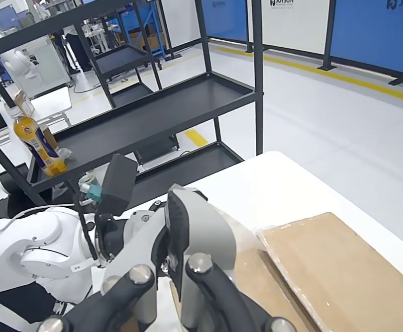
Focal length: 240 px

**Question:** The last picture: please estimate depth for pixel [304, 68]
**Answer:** 2.81 m

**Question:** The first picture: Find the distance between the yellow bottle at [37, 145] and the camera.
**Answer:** 0.60 m

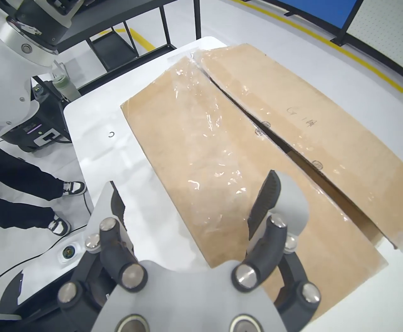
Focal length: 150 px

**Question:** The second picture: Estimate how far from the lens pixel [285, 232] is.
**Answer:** 0.07 m

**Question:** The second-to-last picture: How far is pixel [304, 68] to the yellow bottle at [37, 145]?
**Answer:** 2.86 m

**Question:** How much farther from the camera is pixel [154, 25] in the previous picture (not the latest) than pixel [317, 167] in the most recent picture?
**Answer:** 3.59 m

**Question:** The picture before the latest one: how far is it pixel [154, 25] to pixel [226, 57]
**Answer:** 1.23 m

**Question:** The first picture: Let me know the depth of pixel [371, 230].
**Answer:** 0.47 m

